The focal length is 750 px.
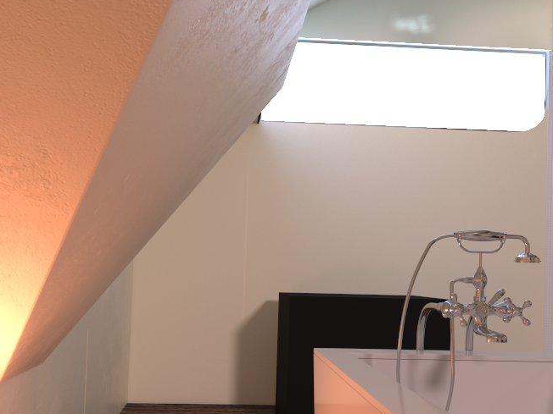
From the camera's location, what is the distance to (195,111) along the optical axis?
164 cm

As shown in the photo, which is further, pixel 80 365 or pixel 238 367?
pixel 238 367

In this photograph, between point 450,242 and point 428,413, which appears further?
point 450,242

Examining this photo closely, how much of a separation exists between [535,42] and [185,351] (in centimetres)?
327

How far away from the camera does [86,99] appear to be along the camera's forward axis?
3.70 ft

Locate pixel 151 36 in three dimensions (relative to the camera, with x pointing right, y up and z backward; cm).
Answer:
(-17, 23, -103)

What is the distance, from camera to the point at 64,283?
1795mm

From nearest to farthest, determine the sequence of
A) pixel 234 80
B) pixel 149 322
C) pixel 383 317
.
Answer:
pixel 234 80 → pixel 383 317 → pixel 149 322

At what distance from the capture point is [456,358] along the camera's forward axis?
2.17 metres

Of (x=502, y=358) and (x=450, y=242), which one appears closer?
(x=502, y=358)

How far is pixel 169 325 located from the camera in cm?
498

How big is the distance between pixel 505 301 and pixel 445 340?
2.09 m

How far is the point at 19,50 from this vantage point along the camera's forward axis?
3.44ft

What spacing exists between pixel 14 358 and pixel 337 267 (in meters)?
3.31

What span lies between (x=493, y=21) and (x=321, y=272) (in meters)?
2.16

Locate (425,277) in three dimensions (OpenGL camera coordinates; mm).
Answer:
(1022, -484, -5131)

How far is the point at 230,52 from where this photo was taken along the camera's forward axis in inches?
59.6

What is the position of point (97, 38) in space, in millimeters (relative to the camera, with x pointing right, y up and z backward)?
(-242, 227, -1033)

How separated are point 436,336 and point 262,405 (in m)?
1.52

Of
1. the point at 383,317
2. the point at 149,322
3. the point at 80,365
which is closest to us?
the point at 80,365

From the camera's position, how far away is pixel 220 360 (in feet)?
16.4

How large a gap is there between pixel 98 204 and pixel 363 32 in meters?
4.13

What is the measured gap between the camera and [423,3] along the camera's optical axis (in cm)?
537
